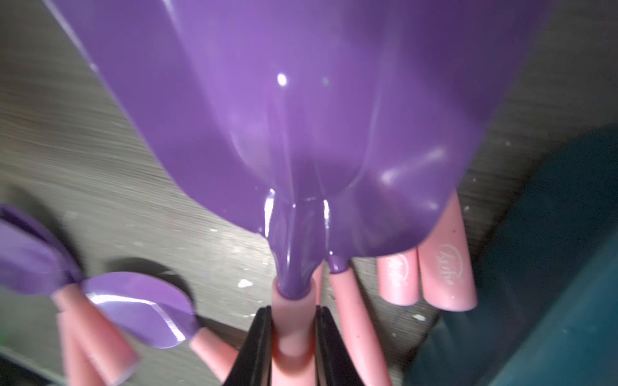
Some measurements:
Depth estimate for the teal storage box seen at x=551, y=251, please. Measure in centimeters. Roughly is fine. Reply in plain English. Seen from the camera, the teal storage box seen at x=551, y=251 lies at a depth of 10 cm.
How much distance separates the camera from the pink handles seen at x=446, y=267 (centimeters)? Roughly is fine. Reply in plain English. The pink handles seen at x=446, y=267 lies at roughly 12 cm from the camera.
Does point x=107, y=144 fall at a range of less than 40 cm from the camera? Yes
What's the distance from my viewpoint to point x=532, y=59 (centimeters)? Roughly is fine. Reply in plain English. The camera is separated from point x=532, y=59 by 12 cm.
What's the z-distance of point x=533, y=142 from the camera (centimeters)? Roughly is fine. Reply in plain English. Along the camera's viewing axis, point x=533, y=142 is 13 cm out.
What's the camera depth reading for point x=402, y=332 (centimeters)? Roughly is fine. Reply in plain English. From the viewpoint of this photo, point x=402, y=332 is 16 cm away.
